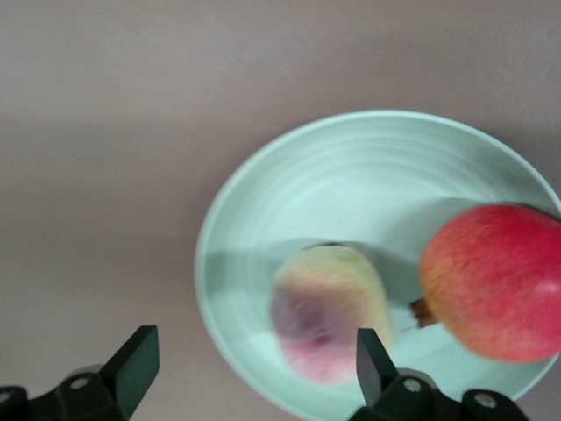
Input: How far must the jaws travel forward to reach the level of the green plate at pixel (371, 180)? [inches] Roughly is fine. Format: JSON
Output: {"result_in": 2}
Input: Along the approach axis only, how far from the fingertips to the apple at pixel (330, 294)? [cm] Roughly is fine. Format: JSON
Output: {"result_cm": 2}
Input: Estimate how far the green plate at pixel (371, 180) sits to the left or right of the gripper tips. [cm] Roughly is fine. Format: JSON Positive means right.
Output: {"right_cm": 6}
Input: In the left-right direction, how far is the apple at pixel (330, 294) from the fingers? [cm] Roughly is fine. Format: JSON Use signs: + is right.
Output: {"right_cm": 4}
